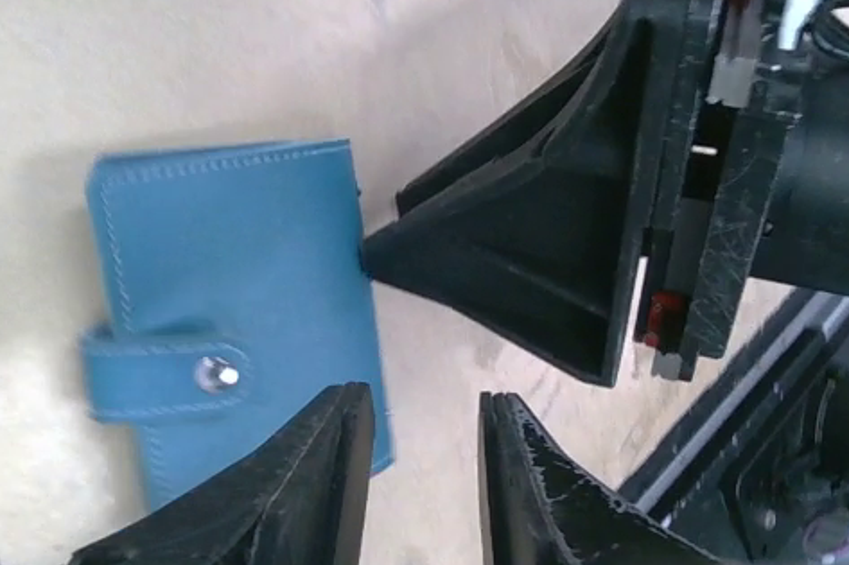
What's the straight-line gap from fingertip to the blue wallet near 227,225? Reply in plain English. The distance separating the blue wallet near 227,225 from the fingertips is 3.4 in.
